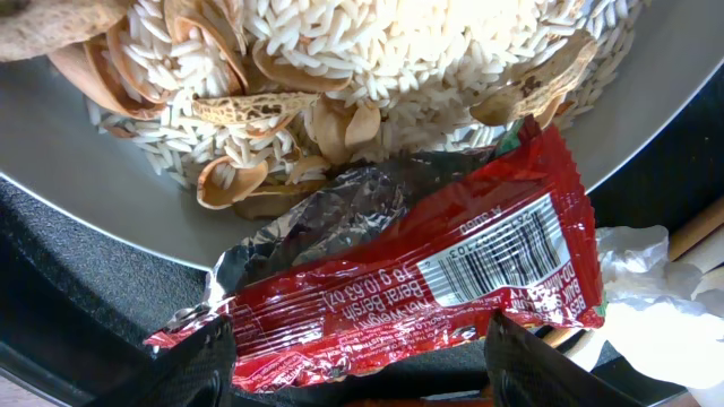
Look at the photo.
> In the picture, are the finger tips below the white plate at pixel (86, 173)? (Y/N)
Y.
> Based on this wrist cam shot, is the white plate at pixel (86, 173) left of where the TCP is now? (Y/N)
Y
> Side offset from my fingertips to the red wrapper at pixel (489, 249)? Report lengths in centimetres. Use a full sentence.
Compared with the fingertips, the red wrapper at pixel (489, 249) sits off to the side by 2.7 cm right.
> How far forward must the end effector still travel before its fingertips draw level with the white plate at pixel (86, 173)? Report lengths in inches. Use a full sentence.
The along-axis distance from the fingertips to the white plate at pixel (86, 173) works out to 0.4 in.
